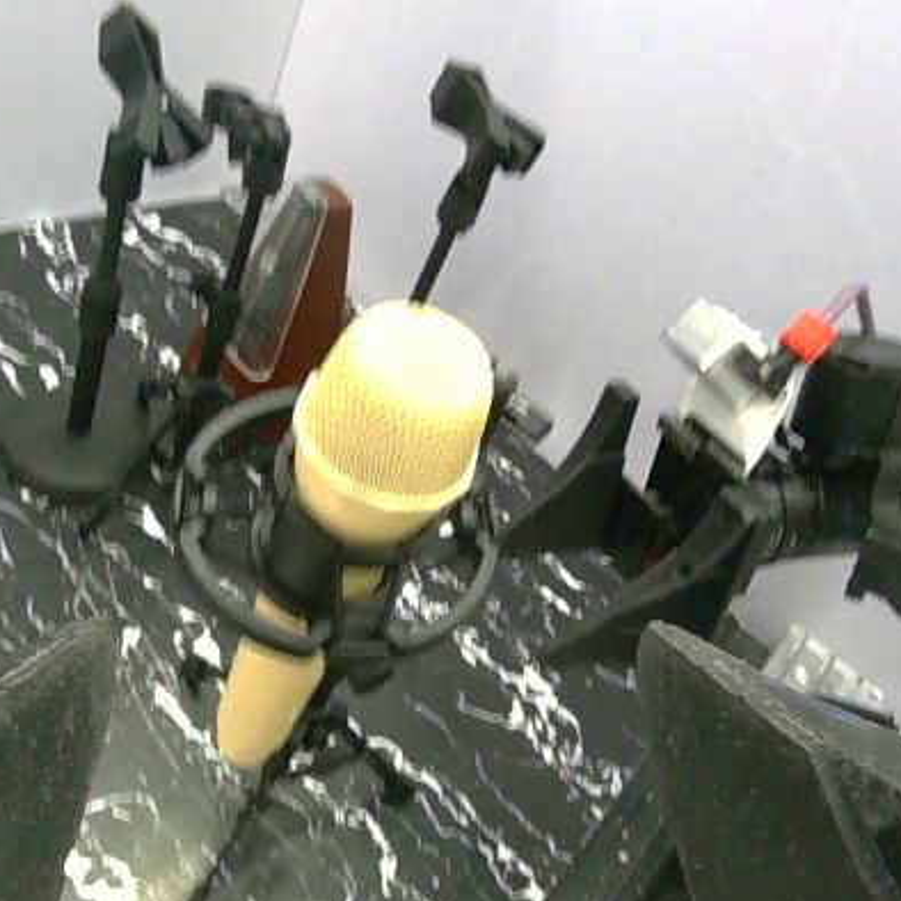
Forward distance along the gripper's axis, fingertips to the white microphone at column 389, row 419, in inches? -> 2.9 in along the approach axis.
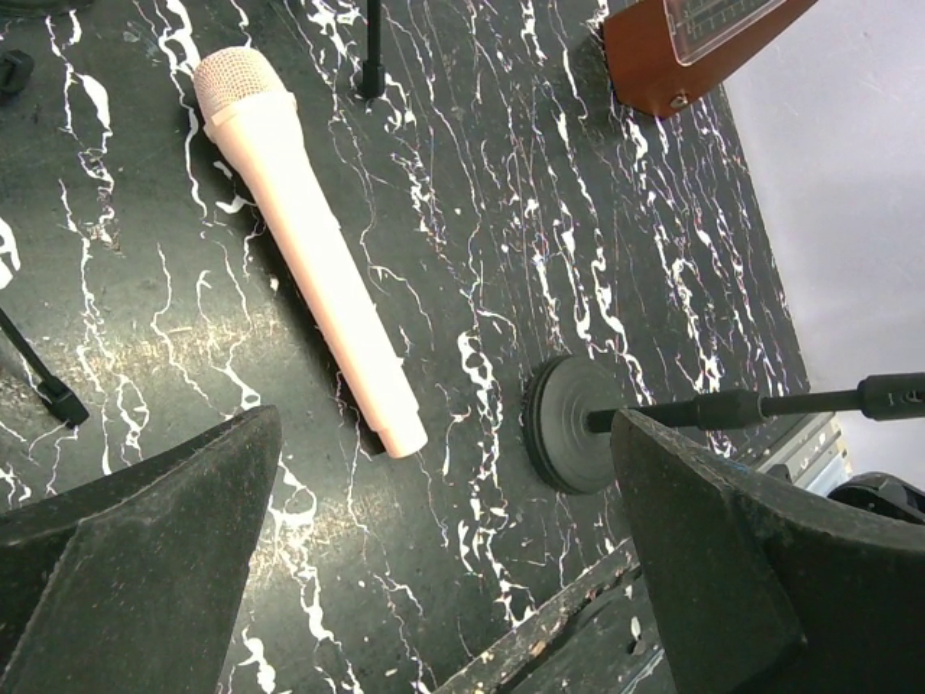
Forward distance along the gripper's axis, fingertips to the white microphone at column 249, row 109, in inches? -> 7.4 in along the approach axis.
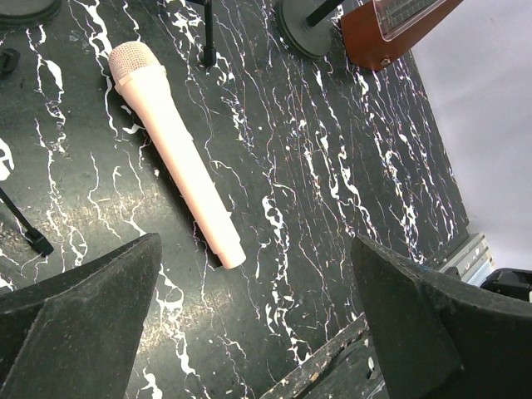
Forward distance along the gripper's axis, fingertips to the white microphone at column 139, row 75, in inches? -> 7.4 in along the approach axis.
